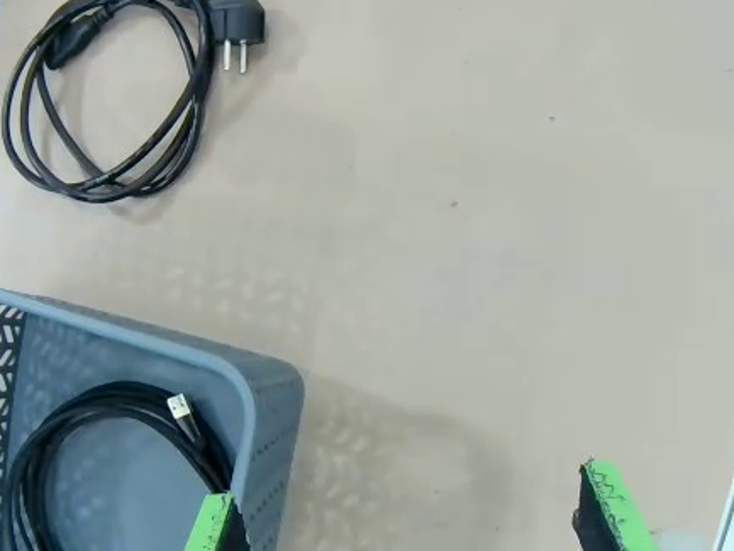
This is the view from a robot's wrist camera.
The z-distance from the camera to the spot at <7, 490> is 34.5 cm.
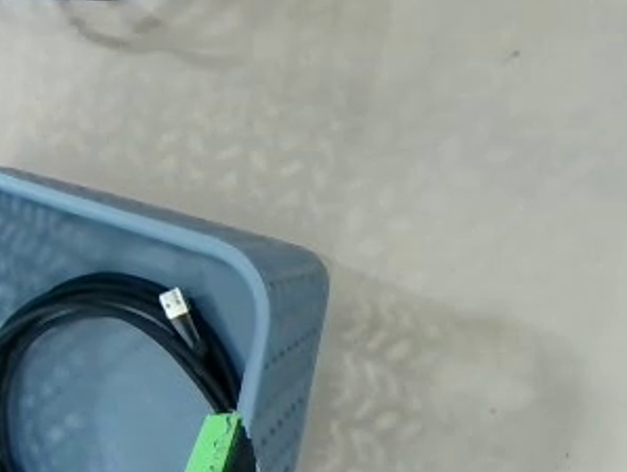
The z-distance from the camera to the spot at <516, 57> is 33.4 cm.
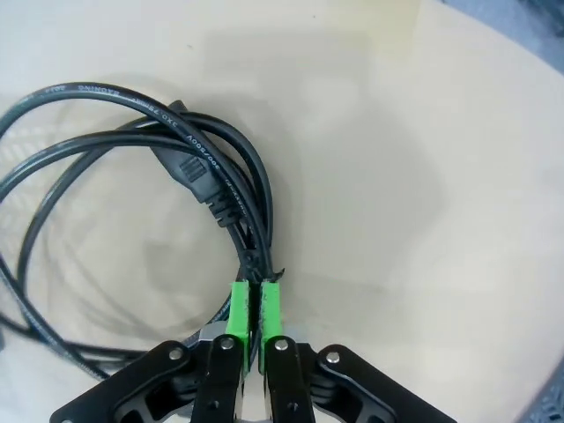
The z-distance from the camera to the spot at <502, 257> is 15.5 cm.
